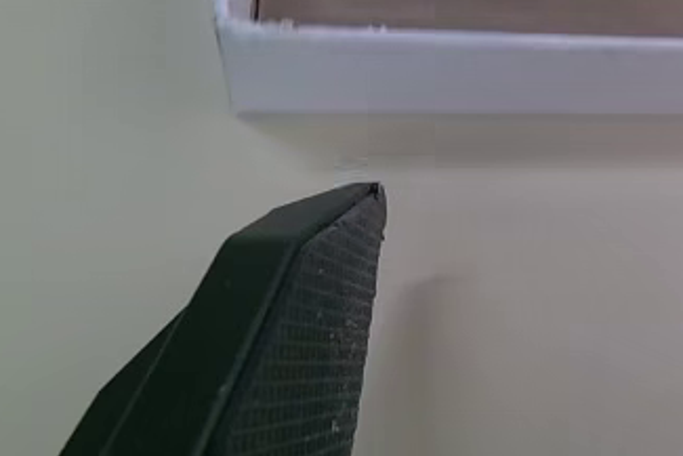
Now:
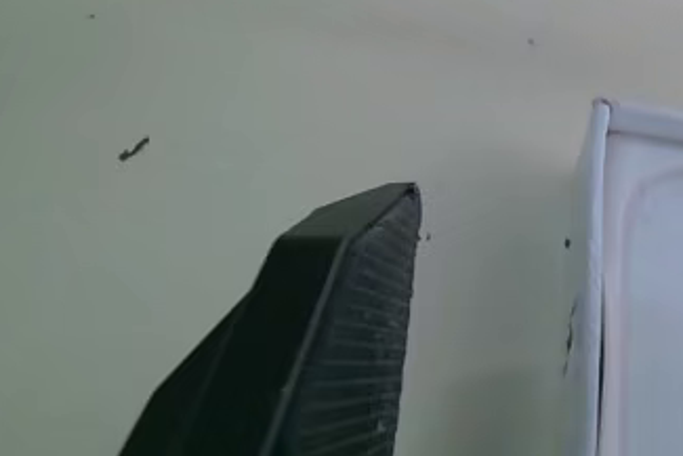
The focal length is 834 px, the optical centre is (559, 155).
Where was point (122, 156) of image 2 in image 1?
out of view
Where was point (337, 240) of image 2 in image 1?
on the gripper
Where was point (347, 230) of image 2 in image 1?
on the gripper
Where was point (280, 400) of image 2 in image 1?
on the gripper
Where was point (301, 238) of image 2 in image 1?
on the gripper
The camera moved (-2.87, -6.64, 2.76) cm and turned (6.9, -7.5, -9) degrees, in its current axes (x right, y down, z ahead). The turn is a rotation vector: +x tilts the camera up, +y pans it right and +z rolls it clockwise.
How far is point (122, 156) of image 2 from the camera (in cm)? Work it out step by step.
Match in image 1: out of view, so can't triangulate
Depth: about 14.0 cm
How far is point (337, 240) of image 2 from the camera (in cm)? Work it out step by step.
Match in image 1: it moves with the camera, so can't triangulate
Depth: about 7.6 cm
